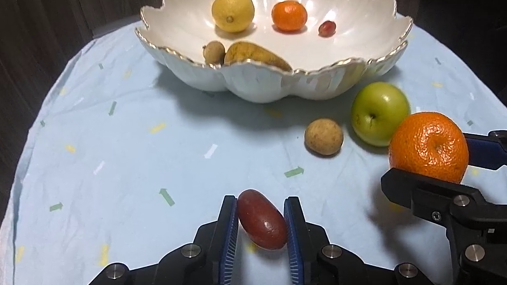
Give three numbers, x, y, z, in cm: the position of the red date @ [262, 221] relative to the camera, with axes x right, y down, z forward.
=> (0.1, 3.6, 10.7)
The camera defines the axes x right, y down, z forward. What's the position of the lemon relative to it in cm?
=> (-3.2, -14.8, 26.0)
